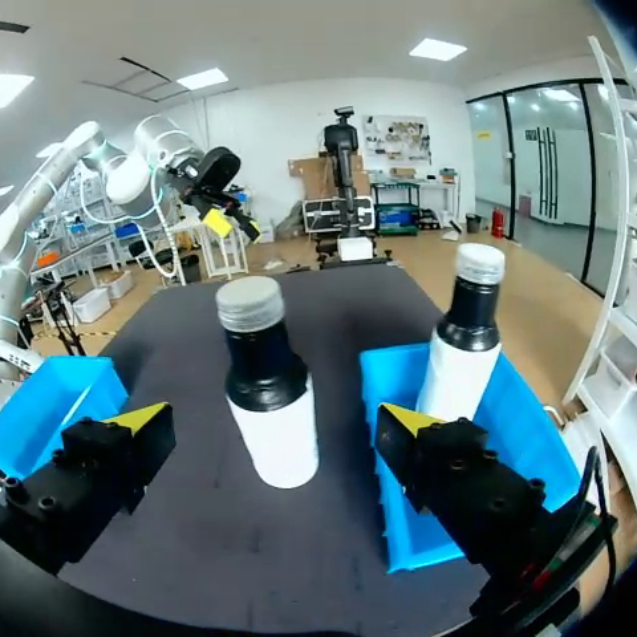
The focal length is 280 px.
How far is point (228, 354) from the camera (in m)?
0.45
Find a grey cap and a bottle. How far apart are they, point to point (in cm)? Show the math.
Grey cap: at (251, 305), depth: about 15.8 cm
Bottle: at (268, 381), depth: about 17.9 cm
Offset across the image: about 5.0 cm
Depth offset = 17.9 - 15.8 = 2.1 cm
Total distance = sqrt(offset across the image^2 + depth offset^2) = sqrt(5.0^2 + 2.1^2) = 5.4 cm
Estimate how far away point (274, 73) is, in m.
2.90
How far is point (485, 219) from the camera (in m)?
3.64
